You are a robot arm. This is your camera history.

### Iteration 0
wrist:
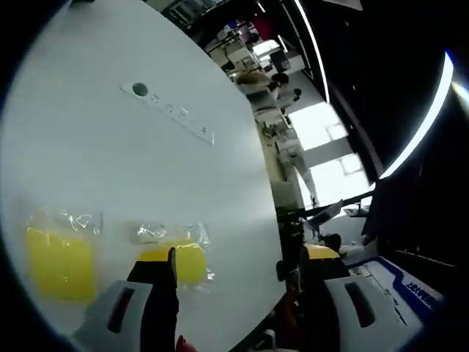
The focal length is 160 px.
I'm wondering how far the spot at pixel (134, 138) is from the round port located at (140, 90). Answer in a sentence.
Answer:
They're about 12.5cm apart.
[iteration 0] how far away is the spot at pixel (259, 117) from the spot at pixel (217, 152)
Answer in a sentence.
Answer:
I'd say 411.4cm.

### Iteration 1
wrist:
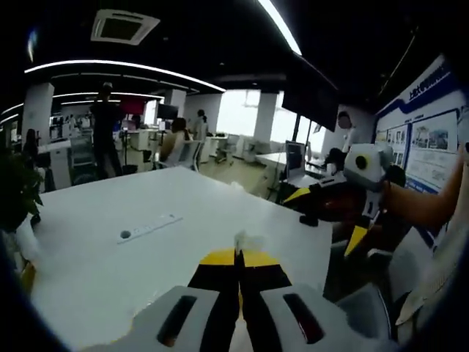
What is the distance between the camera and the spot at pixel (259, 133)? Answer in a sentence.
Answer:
That's 509.3cm.
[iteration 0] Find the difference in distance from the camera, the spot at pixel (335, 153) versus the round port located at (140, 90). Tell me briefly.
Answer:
Looks like 397.1cm.
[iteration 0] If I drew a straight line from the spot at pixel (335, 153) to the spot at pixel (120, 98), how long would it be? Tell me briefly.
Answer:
Somewhere around 525.7cm.

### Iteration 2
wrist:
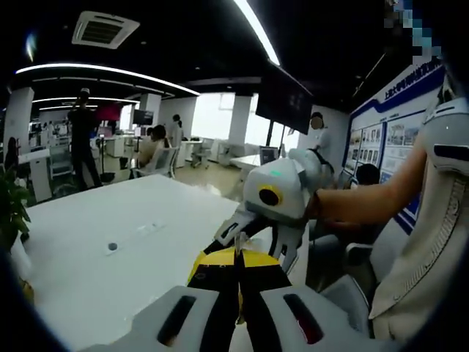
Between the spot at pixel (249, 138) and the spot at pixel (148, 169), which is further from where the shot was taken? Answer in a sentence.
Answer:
It would be the spot at pixel (249, 138).
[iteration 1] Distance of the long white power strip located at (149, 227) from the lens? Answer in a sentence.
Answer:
It's 47.7cm away.

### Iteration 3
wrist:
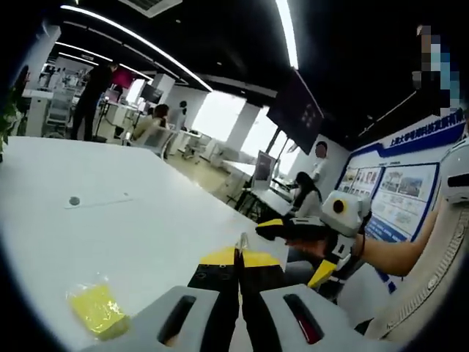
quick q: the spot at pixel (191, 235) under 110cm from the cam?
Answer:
Yes.
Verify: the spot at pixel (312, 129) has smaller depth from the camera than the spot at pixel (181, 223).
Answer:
No.

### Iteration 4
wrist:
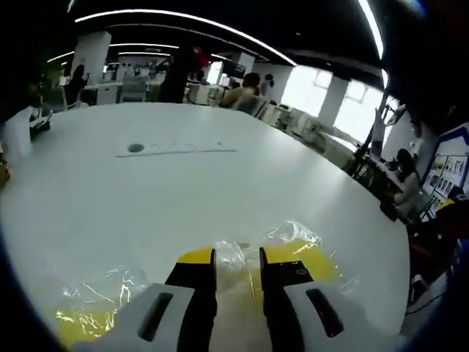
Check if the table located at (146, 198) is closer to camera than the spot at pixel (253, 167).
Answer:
Yes.
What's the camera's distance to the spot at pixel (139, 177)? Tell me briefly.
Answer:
Close to 21.2cm.
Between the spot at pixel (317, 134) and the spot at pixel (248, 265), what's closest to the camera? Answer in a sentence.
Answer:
The spot at pixel (248, 265) is in front.
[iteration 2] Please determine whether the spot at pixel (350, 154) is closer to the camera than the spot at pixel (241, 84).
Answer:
Yes.
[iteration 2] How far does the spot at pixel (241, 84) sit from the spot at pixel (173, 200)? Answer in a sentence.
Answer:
It's about 462.2cm.
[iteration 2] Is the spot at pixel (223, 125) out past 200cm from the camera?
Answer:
Yes.
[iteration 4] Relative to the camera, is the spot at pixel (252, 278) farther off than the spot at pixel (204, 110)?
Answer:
No.
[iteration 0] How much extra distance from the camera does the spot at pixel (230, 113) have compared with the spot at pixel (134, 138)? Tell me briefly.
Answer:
42.1cm.
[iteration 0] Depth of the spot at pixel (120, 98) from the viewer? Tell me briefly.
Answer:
20.3cm.
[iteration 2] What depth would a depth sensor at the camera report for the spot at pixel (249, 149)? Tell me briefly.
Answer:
Roughly 491.4cm.
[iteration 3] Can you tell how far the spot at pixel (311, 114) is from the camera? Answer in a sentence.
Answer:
I'd say 92.5cm.
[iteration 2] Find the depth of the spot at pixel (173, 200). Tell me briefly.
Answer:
Looks like 81.4cm.
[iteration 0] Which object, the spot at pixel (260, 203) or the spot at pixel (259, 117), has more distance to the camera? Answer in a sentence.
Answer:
That would be the spot at pixel (259, 117).
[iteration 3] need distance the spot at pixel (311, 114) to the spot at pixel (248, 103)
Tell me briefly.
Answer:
Close to 463.6cm.
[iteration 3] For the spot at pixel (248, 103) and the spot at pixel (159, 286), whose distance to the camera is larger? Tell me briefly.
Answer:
Looks like the spot at pixel (248, 103).
